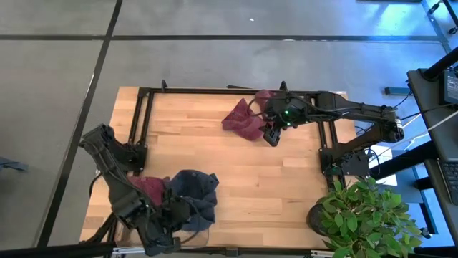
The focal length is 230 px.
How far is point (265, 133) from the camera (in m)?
0.71
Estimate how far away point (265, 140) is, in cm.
71.5
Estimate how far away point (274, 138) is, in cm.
71.0
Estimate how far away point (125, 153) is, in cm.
88.3
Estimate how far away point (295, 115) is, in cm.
64.1
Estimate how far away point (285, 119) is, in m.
0.71
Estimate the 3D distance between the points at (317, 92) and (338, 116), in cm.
8.5
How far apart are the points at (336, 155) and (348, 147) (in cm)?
6.1
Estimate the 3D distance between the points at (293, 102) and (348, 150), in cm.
40.6
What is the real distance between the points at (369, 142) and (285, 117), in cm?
32.8
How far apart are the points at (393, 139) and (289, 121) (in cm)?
31.4
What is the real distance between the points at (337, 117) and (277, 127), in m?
0.18
